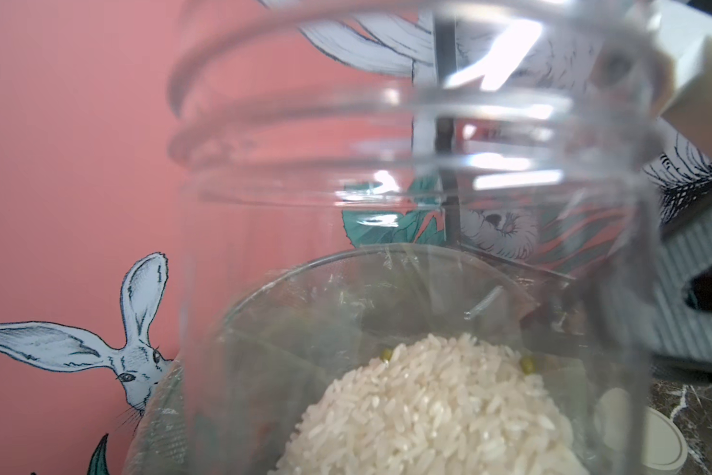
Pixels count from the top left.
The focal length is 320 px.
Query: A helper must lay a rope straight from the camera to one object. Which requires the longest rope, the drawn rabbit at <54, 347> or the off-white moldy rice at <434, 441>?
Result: The drawn rabbit.
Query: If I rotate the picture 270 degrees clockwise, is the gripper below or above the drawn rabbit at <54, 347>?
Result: Above.
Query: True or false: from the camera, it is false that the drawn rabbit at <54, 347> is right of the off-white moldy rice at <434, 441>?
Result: True.
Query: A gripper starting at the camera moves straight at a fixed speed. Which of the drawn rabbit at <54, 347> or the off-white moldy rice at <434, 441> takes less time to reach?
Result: The off-white moldy rice.
